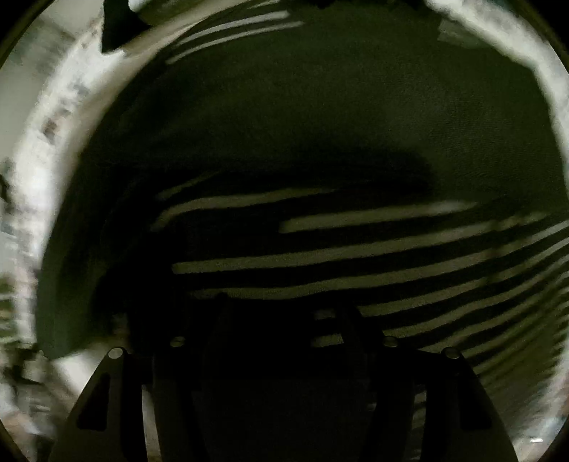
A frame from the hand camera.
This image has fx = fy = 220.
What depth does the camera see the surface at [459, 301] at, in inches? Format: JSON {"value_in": 4.2}
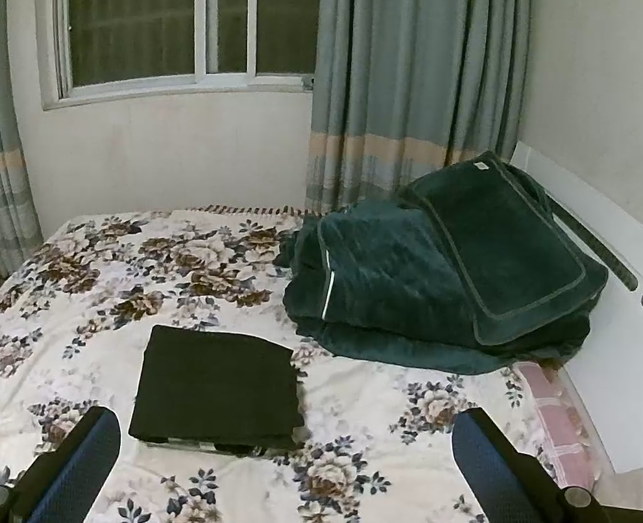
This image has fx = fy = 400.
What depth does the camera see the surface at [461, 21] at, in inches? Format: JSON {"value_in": 51.7}
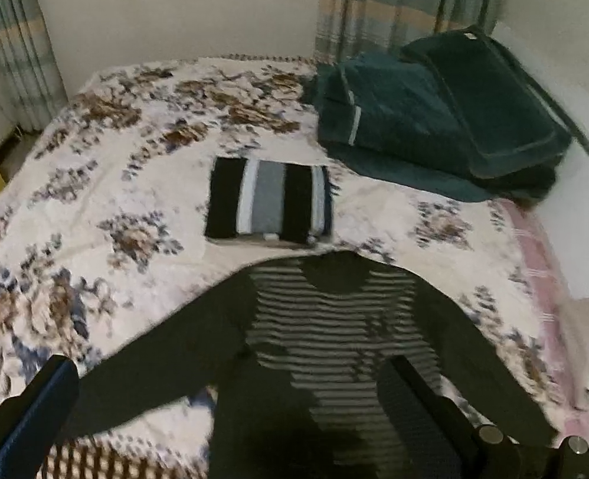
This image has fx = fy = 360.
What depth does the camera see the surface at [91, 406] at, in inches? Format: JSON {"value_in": 22.6}
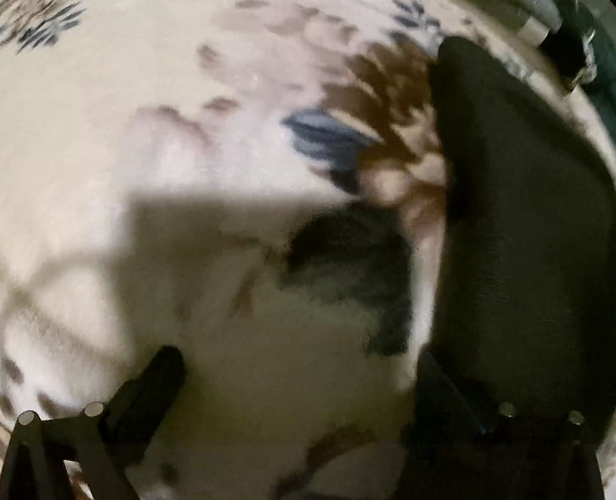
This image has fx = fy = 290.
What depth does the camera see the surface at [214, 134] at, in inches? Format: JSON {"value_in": 4.7}
